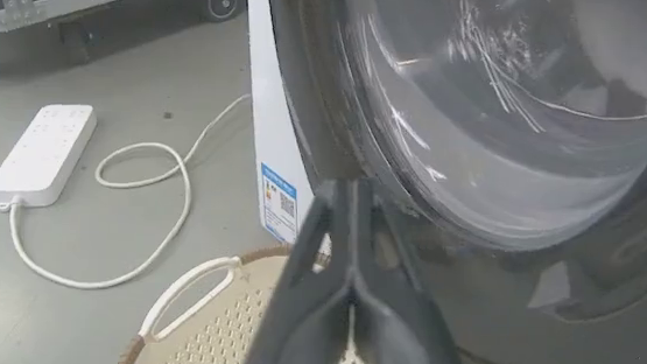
Determine whether the spot at pixel 233,309 is positioned farther from the camera than the spot at pixel 19,286. (yes/no)
No.
quick check: the spot at pixel 72,244 or the spot at pixel 166,140 closer to cam?
The spot at pixel 72,244.
distance from the spot at pixel 19,121 to the spot at pixel 49,105? A rough figure will do.
7 cm.
ok so the spot at pixel 119,175 and the spot at pixel 49,105, which one is further away from the camera in this shot
The spot at pixel 49,105.
What is the depth value of the spot at pixel 19,121? A rough figure will do.
104 cm.
